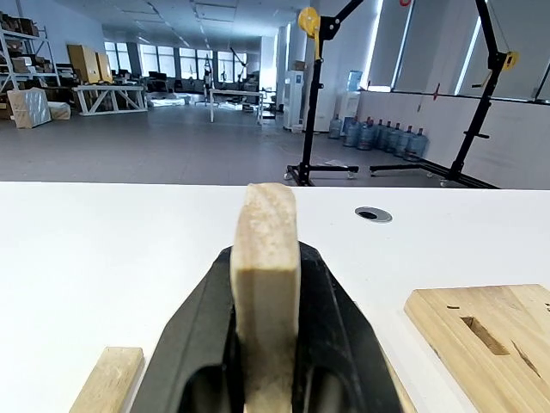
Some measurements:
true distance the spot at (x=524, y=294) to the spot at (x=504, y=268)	11cm
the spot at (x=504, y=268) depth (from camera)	32cm
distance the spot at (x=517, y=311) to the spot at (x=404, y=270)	10cm
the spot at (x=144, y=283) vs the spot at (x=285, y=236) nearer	The spot at (x=285, y=236)
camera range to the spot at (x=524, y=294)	24cm
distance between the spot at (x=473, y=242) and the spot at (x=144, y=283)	43cm
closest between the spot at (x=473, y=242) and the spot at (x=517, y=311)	The spot at (x=517, y=311)
